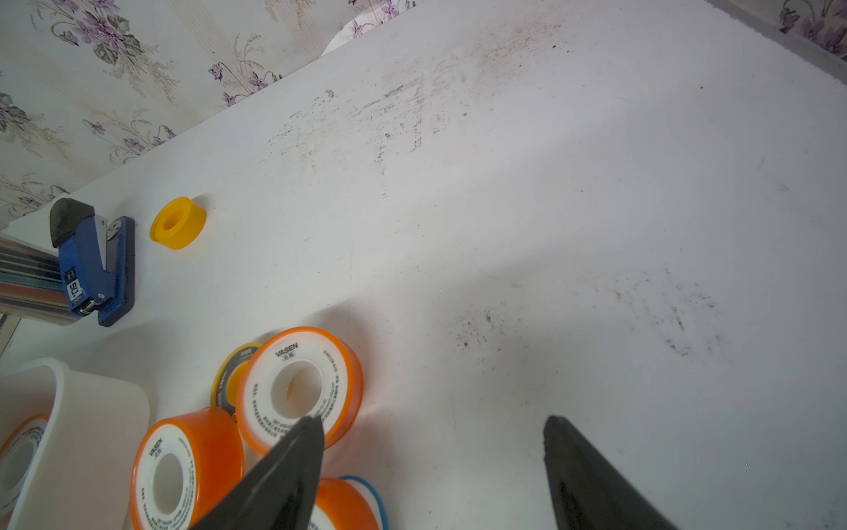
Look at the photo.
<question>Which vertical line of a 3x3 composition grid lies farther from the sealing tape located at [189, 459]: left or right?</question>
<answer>Right.</answer>
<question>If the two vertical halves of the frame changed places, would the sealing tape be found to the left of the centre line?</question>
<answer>No.</answer>
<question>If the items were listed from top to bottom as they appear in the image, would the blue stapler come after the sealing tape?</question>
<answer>No.</answer>
